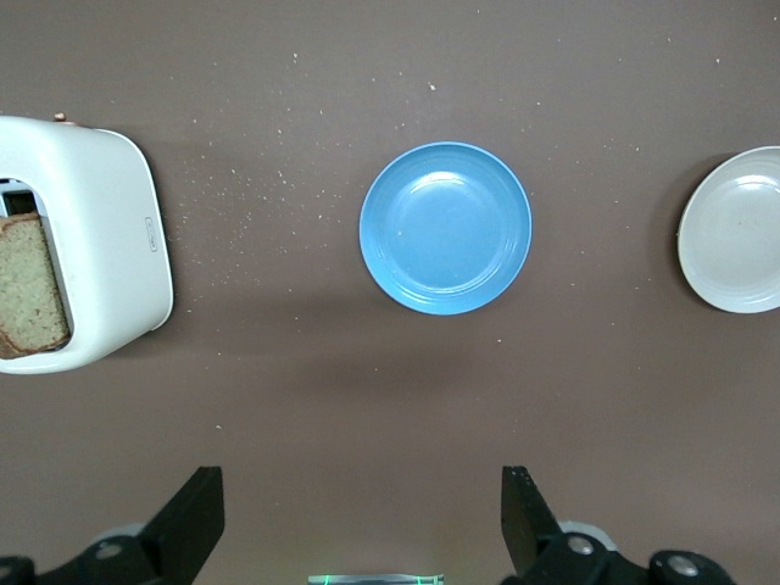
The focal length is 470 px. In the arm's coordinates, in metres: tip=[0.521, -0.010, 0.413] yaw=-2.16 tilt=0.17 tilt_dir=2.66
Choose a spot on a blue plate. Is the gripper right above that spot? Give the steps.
Blue plate: pixel (445, 218)
Where the gripper would land: (379, 263)
Error right in the picture ≈ 0.080 m
Error up in the picture ≈ 0.050 m
Picture right, in the arm's axes = (cos(yaw), sin(yaw)) = (cos(-2.16), sin(-2.16)) = (-0.556, -0.831)
Picture up, in the arm's axes = (-sin(yaw), cos(yaw)) = (0.831, -0.556)
Move = error right * picture right + error up * picture up = 0.080 * (-0.556, -0.831) + 0.050 * (0.831, -0.556) = (-0.003, -0.094) m
Target = tip + move = (0.521, -0.010) + (-0.003, -0.094) = (0.518, -0.104) m
Length of the move = sqrt((-0.003)^2 + (-0.094)^2) = 0.094 m
Lined up (within 0.02 m)? 0.094 >= 0.02, so no
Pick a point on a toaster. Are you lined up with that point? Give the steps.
Toaster: pixel (85, 177)
Where the gripper would land: (379, 263)
Error right in the picture ≈ -0.254 m
Error up in the picture ≈ 0.106 m
Picture right, in the arm's axes = (cos(yaw), sin(yaw)) = (cos(-2.16), sin(-2.16)) = (-0.556, -0.831)
Picture up, in the arm's axes = (-sin(yaw), cos(yaw)) = (0.831, -0.556)
Move = error right * picture right + error up * picture up = -0.254 * (-0.556, -0.831) + 0.106 * (0.831, -0.556) = (0.229, 0.152) m
Target = tip + move = (0.521, -0.010) + (0.229, 0.152) = (0.750, 0.142) m
Length of the move = sqrt(0.229^2 + 0.152^2) = 0.275 m
Lined up (within 0.02 m)? 0.275 >= 0.02, so no
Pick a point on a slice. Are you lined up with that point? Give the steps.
Slice: pixel (33, 323)
Where the gripper would land: (379, 263)
Error right in the picture ≈ -0.277 m
Error up in the picture ≈ -0.008 m
Picture right, in the arm's axes = (cos(yaw), sin(yaw)) = (cos(-2.16), sin(-2.16)) = (-0.556, -0.831)
Picture up, in the arm's axes = (-sin(yaw), cos(yaw)) = (0.831, -0.556)
Move = error right * picture right + error up * picture up = -0.277 * (-0.556, -0.831) + (-0.008) * (0.831, -0.556) = (0.147, 0.235) m
Target = tip + move = (0.521, -0.010) + (0.147, 0.235) = (0.668, 0.225) m
Length of the move = sqrt(0.147^2 + 0.235^2) = 0.277 m
Lined up (within 0.02 m)? 0.277 >= 0.02, so no
